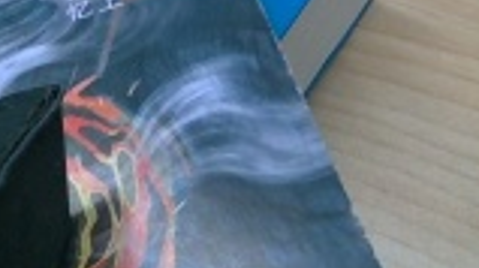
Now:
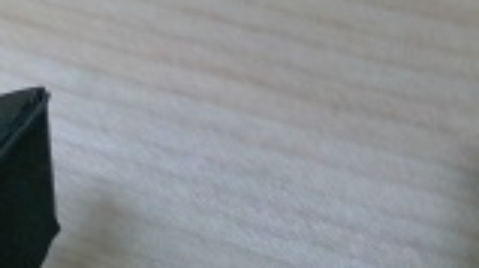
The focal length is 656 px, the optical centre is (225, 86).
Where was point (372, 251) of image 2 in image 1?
out of view
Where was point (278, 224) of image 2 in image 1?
out of view
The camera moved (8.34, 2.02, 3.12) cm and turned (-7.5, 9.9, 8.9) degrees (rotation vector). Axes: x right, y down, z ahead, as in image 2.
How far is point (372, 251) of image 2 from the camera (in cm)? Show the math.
In image 1: out of view, so can't triangulate
Depth ~ 10.6 cm
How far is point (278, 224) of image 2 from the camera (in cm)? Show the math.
In image 1: out of view, so can't triangulate
Depth ~ 10.9 cm
